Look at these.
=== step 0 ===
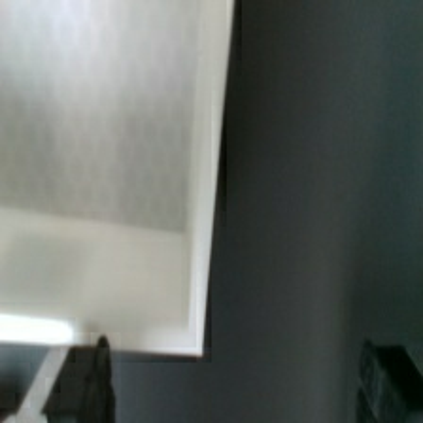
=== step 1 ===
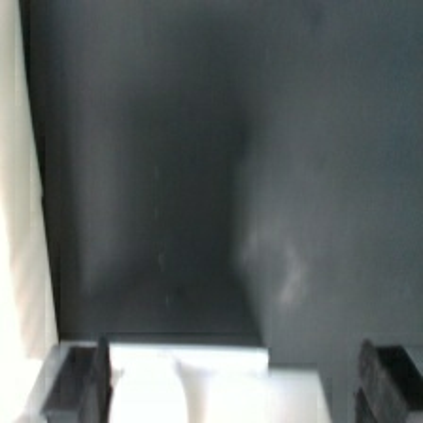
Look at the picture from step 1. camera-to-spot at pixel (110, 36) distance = 4.7 inches
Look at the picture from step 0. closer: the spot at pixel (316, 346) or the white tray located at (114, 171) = the white tray located at (114, 171)
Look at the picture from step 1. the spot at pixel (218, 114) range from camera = 5.1 inches
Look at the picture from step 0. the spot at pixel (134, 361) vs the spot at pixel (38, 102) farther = the spot at pixel (134, 361)
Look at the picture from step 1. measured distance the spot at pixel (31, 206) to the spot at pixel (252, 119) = 3.9 inches
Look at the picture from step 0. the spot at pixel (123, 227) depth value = 5.0 inches
